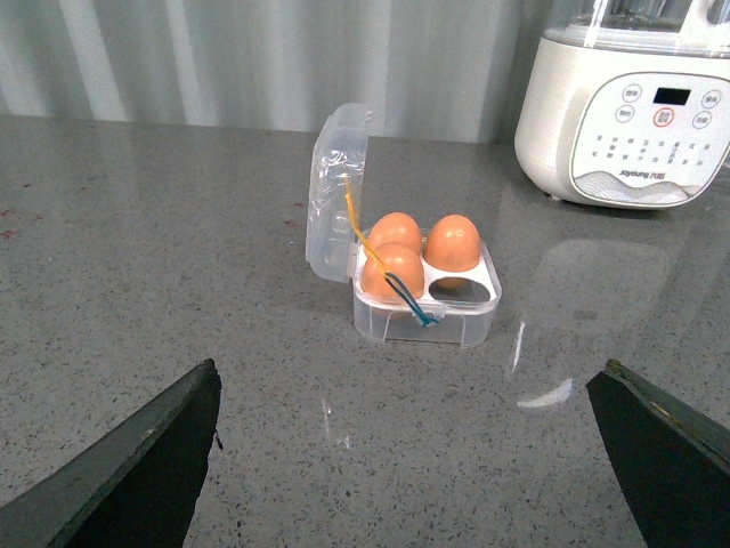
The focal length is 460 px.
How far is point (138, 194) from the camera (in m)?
0.51
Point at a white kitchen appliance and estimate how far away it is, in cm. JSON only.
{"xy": [624, 126], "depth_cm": 45.4}
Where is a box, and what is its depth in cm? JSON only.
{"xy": [464, 308], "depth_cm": 29.4}
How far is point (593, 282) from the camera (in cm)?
39.5
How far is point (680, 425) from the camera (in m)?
0.08
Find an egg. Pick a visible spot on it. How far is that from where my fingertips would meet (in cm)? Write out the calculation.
Where the fingertips would meet: pixel (404, 377), depth ≈ 10.2 cm
Egg: pixel (396, 227), depth ≈ 33.2 cm
Ahead = object depth - fingertip depth = 33.2 - 10.2 = 23.0 cm
Right of the fingertips ≈ 1.4 cm
Down from the fingertips ≈ -6.0 cm
Total distance = √(ahead² + right² + down²) = √(23.0² + 1.4² + (-6.0)²) = 23.8 cm
